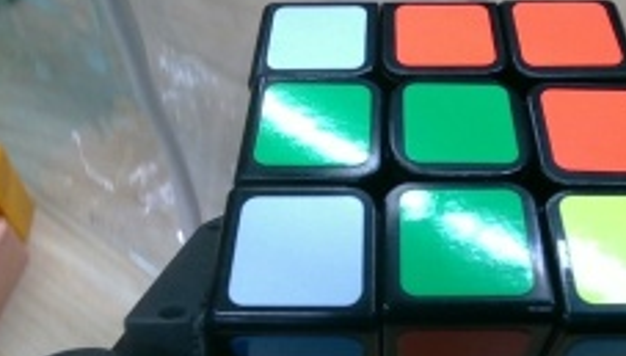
The distance between the lens and pixel [56, 31] is 13 in.
From the viewpoint of this photo, pixel [321, 34] is 4 in away.
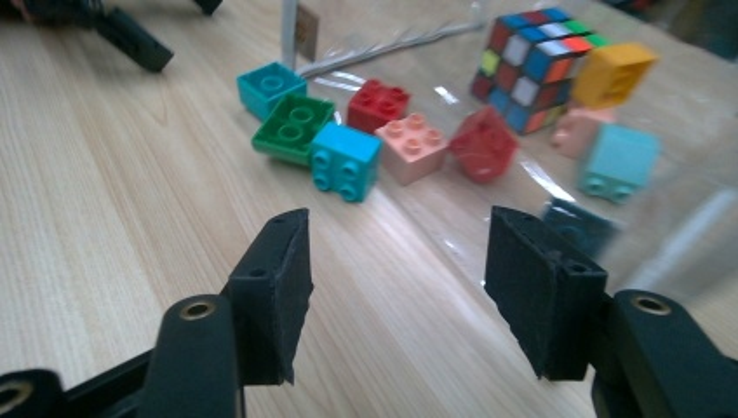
The distance between the lens and pixel [44, 56] is 10 in.
From the viewpoint of this photo, pixel [536, 26] is 9 in away.
